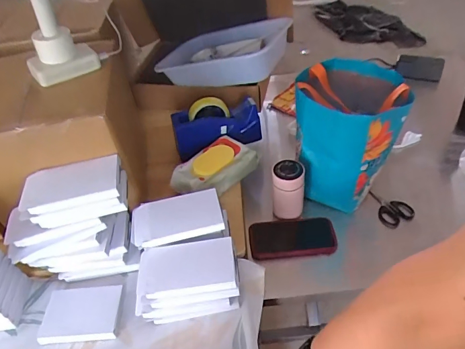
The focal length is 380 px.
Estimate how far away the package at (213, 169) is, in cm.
81.1
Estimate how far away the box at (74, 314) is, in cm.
62.8
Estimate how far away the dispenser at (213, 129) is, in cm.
86.9
